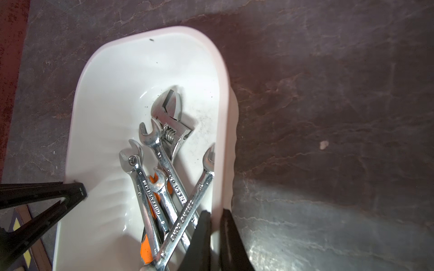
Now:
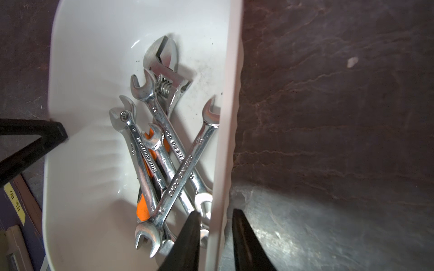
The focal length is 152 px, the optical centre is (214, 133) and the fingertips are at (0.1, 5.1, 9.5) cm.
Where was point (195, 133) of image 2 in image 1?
[196, 178]
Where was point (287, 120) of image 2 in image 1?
[271, 190]
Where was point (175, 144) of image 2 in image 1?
[177, 188]
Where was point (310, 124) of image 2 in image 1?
[290, 197]
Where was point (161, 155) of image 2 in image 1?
[164, 198]
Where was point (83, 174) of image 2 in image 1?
[93, 215]
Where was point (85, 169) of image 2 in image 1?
[95, 211]
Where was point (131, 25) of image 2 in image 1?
[140, 81]
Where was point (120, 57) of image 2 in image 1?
[131, 106]
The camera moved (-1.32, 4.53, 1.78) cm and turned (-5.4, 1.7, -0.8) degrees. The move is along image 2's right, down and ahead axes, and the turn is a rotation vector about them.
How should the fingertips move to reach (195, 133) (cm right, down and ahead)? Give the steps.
Match in image 1: (196, 178)
Lens distortion: small, but non-square pixels can throw off triangulation
Depth: about 15.3 cm
Right of the camera = (x - centre x) * depth / focal length = (195 - 214) * 15.3 / 152 = -1.9 cm
Down from the camera = (y - centre y) * depth / focal length = (133 - 133) * 15.3 / 152 = 0.0 cm
From the fingertips = (right, down, depth) - fingertips = (-1.9, 0.0, 15.3) - (0.1, 5.1, 9.5) = (-2.0, -5.1, 5.8) cm
Between the fingers? no
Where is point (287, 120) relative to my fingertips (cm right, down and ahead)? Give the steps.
Match in image 1: (271, 190)
Lens distortion: small
Corrected for the turn = (271, 190) rotated by (5.4, -1.7, 0.8) degrees = (264, 174)
Parallax in y = 174 - 120 = 54 px
Pixels from centre = 174 - 133 = 41 px
Depth = (focal length * move down - pixels from centre * move ahead) / parallax = (152 * 4.53 - 41 * 1.78) / 54 = (688.56 - 72.98) / 54 = 615.58 / 54 = 11.4 cm
Right of the camera = (x - centre x) * depth / focal length = (287 - 214) * 11.4 / 152 = 5.5 cm
Down from the camera = (y - centre y) * depth / focal length = (120 - 133) * 11.4 / 152 = -1.0 cm
From the fingertips = (right, down, depth) - fingertips = (5.5, -1.0, 11.4) - (0.1, 5.1, 9.5) = (5.4, -6.1, 1.9) cm
Between the fingers? no
